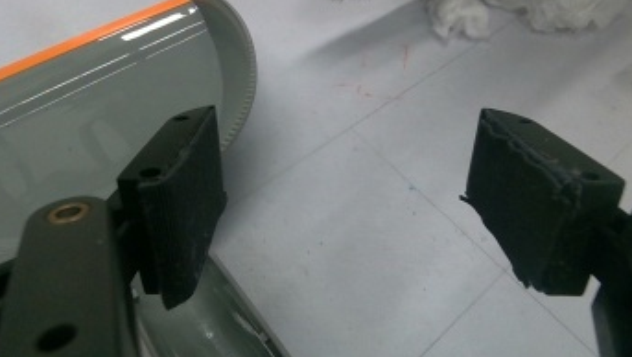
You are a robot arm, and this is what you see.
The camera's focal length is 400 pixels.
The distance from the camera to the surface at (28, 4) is 24.1 cm.
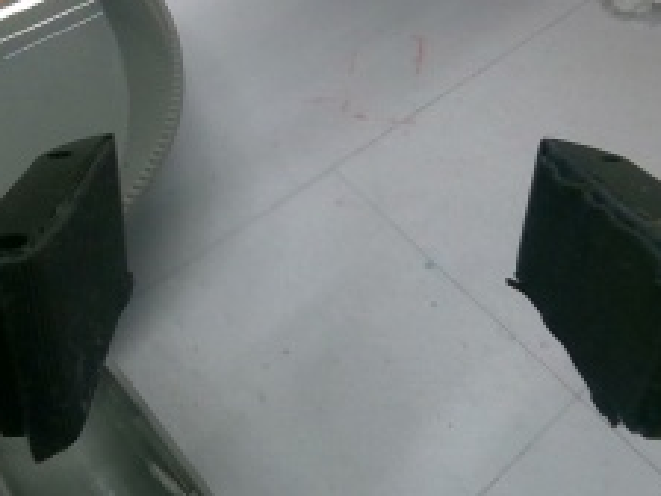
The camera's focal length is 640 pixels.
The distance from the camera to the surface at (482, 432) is 15.7 cm.
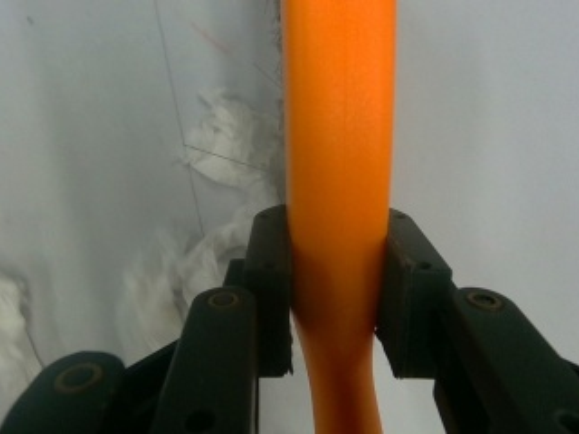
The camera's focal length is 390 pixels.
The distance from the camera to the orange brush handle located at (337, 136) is 8.0 cm.
